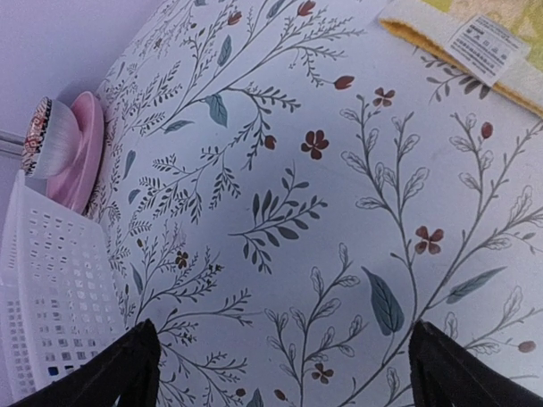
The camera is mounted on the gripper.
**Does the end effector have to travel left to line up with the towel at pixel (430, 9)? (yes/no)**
No.

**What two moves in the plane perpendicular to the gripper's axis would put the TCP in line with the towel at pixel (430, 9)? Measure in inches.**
3.0 inches to the right, 4.6 inches up.

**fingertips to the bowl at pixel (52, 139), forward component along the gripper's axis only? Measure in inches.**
9.6 inches.

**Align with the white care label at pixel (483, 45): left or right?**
Right.

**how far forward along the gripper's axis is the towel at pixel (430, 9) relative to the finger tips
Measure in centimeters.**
9.2 centimeters.

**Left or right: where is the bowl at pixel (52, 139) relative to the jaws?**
Left.

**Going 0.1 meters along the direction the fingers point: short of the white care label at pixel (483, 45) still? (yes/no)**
No.

